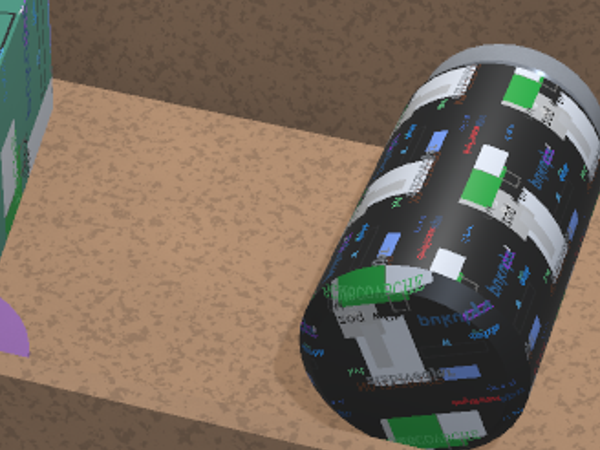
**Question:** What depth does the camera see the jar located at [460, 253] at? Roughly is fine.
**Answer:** The camera is separated from the jar located at [460, 253] by 71 cm.

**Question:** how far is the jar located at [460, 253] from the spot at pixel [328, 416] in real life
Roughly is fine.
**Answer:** Taking depth into account, the spot at pixel [328, 416] and the jar located at [460, 253] are 9 cm apart.

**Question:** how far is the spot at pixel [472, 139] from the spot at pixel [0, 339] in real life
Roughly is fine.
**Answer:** The spot at pixel [472, 139] lies at a distance from the spot at pixel [0, 339] of about 18 cm.

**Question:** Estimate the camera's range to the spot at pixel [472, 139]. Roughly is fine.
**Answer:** The estimated depth of the spot at pixel [472, 139] from the camera is 75 cm.

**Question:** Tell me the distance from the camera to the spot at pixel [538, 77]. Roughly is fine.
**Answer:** Judging by eye, the spot at pixel [538, 77] is 79 cm from the camera.

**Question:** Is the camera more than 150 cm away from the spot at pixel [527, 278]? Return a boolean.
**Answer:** false

